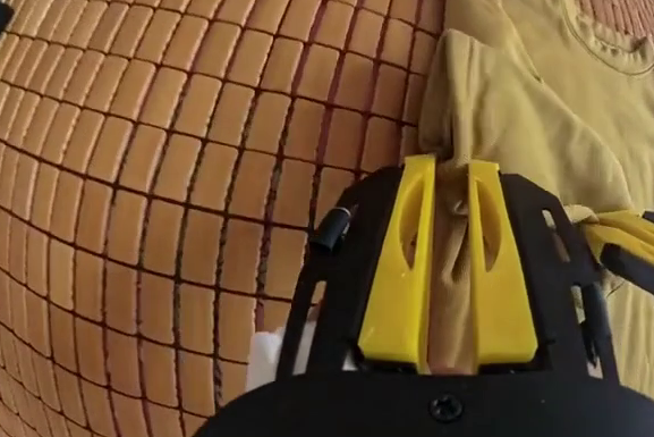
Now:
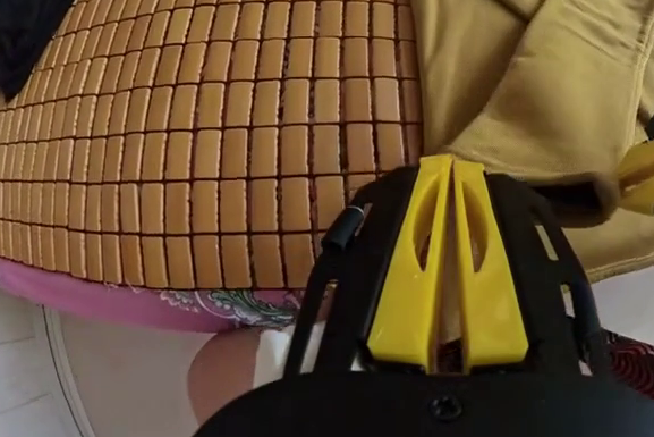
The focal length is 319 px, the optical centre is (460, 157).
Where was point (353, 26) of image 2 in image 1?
hidden
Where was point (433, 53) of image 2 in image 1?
hidden
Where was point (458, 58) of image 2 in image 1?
hidden
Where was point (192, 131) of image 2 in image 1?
out of view
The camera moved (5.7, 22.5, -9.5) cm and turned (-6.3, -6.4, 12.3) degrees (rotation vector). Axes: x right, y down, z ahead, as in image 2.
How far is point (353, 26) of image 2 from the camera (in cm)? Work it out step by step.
In image 1: hidden, so can't triangulate
Depth ≈ 26.5 cm
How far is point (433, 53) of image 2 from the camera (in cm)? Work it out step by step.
In image 1: hidden, so can't triangulate
Depth ≈ 27.7 cm
